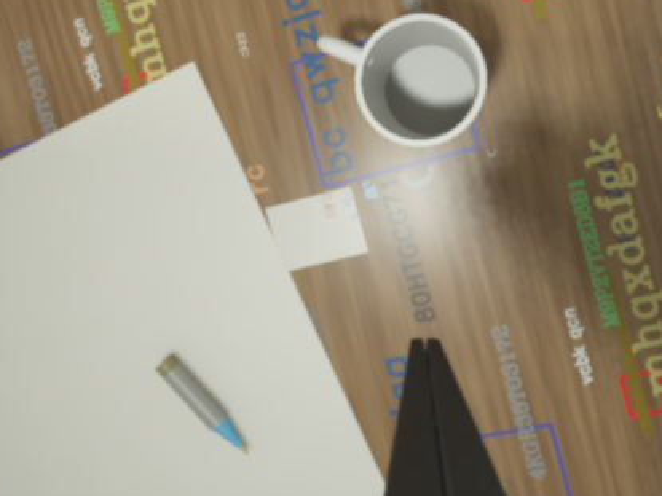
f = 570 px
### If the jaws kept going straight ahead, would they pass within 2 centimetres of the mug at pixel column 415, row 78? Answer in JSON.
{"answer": false}

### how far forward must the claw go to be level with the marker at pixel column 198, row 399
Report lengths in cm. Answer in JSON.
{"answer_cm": 19.3}

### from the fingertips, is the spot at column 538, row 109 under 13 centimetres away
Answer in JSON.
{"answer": false}

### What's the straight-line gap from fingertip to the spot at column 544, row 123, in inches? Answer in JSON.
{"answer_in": 11.7}

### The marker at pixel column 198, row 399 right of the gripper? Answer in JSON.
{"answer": false}

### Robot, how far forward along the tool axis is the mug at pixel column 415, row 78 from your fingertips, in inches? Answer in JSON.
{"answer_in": 11.4}

